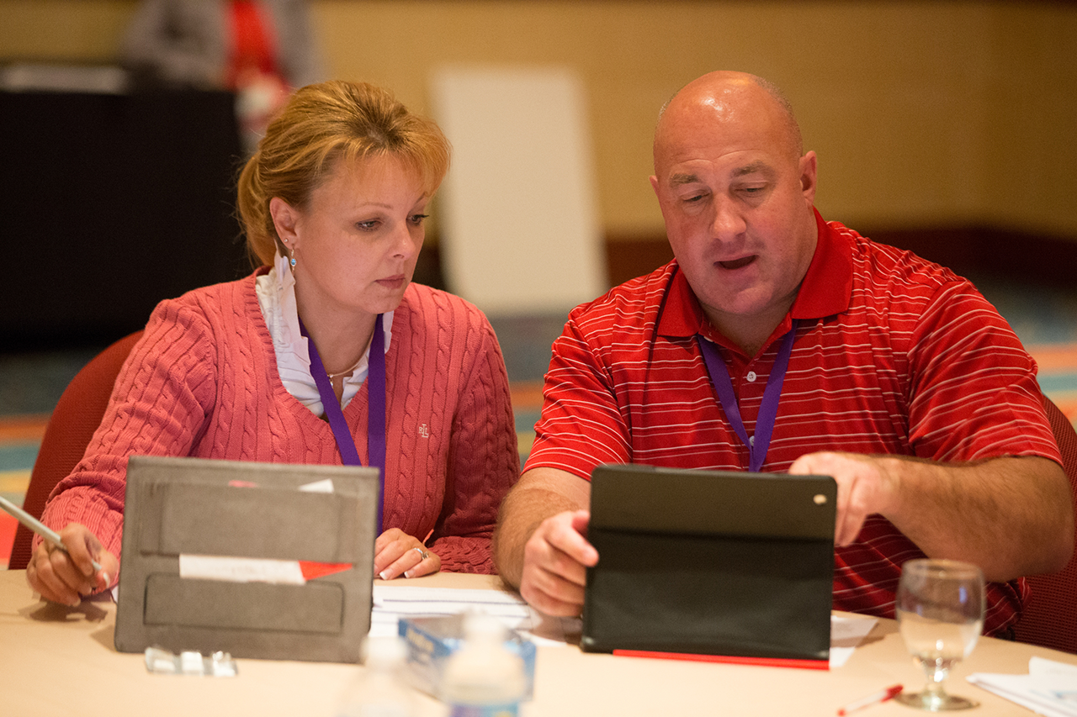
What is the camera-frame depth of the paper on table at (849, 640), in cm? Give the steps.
Edge pixels: (835, 614), (835, 668)
Physical size across the line of sight ~ 5.5 cm
Apparent size = 668 - 614 = 54 px
Focal length ~ 3190 px
Depth = focal length * physical size / apparent size = 3190 * 5.5 / 54 = 324.9 cm
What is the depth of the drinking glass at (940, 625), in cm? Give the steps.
Edge pixels: (940, 559), (940, 710)
Physical size across the line of sight ~ 14.7 cm
Apparent size = 710 - 559 = 151 px
Depth = focal length * physical size / apparent size = 3190 * 14.7 / 151 = 310.5 cm
